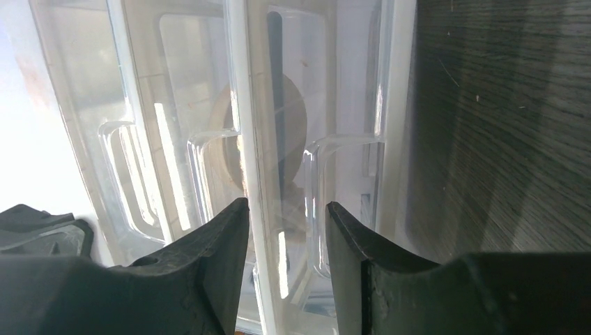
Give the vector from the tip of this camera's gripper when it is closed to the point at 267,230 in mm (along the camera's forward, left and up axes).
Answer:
(2, 9, -12)

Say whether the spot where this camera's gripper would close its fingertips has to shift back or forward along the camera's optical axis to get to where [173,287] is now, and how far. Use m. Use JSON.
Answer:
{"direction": "back", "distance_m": 0.096}

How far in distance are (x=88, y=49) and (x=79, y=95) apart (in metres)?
0.030

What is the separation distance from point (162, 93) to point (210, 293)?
0.132 meters

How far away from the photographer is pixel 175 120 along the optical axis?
180 mm

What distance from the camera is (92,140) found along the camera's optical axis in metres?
0.199

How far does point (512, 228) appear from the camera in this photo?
13.4 cm

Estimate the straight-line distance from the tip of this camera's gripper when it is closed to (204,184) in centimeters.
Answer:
6.0

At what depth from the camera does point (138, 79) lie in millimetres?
160

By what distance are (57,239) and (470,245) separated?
0.952 feet

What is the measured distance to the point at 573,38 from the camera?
0.321 feet

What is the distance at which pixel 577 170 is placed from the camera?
9.9 cm

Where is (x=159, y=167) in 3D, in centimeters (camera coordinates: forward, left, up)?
(18.0, 7.9, 0.2)

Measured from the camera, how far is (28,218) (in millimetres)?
260

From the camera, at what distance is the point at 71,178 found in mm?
205

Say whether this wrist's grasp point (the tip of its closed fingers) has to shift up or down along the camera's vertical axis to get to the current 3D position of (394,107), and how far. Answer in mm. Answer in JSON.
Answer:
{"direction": "up", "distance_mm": 46}

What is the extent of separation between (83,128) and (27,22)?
63 mm

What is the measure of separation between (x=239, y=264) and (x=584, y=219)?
12.0 centimetres

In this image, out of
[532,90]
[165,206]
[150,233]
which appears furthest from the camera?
[150,233]

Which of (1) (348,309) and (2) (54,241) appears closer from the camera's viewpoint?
(1) (348,309)

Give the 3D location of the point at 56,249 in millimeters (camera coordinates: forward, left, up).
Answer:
(233, 184, -61)

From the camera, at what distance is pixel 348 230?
0.101 meters

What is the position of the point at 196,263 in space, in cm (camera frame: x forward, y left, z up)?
(7.2, 2.3, -2.2)

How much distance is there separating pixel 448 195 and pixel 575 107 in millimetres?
108

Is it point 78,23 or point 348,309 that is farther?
point 78,23

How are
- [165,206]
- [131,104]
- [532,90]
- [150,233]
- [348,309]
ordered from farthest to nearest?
[150,233] > [165,206] > [131,104] > [532,90] > [348,309]

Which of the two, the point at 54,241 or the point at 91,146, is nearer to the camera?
the point at 91,146
